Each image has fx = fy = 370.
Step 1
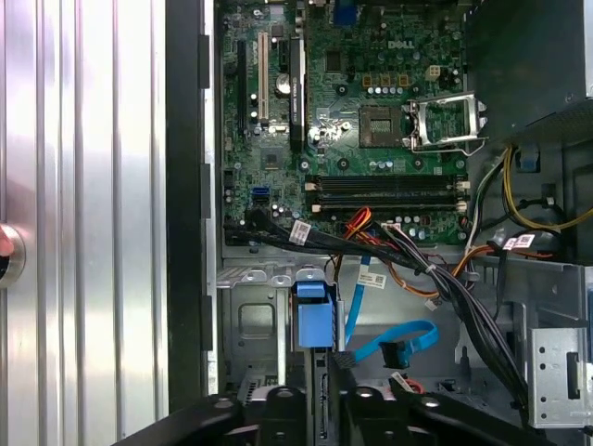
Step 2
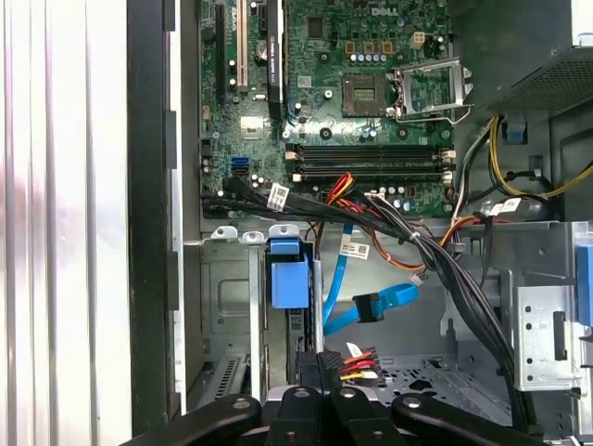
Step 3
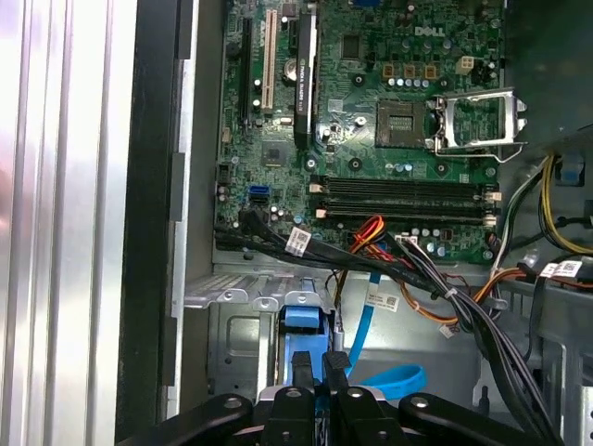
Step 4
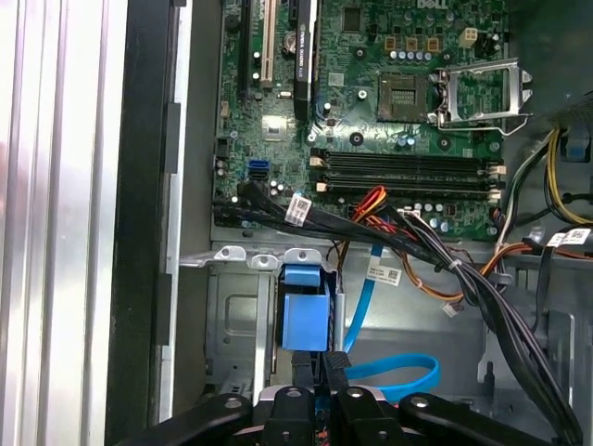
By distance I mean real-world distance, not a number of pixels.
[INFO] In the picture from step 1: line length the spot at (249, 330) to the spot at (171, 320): 17.9 cm
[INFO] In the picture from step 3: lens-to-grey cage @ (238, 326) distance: 33.4 cm
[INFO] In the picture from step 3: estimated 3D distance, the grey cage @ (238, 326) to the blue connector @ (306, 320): 17.4 cm
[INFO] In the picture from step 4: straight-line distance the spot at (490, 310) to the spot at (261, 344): 15.5 cm
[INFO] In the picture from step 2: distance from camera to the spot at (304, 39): 35.8 cm
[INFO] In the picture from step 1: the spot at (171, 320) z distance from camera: 20.6 cm
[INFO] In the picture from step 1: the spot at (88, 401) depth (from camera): 37.9 cm
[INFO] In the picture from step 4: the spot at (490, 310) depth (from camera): 23.6 cm
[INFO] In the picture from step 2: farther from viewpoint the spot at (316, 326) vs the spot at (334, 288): the spot at (334, 288)
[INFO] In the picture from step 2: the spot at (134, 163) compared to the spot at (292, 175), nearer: the spot at (134, 163)
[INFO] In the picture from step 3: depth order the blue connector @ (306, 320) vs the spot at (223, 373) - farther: the spot at (223, 373)
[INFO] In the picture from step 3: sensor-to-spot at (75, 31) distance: 34.7 cm
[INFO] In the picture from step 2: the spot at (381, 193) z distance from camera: 33.3 cm
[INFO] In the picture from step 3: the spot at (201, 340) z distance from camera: 30.2 cm
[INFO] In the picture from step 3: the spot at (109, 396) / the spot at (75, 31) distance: 34.6 cm
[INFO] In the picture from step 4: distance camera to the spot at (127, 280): 15.7 cm
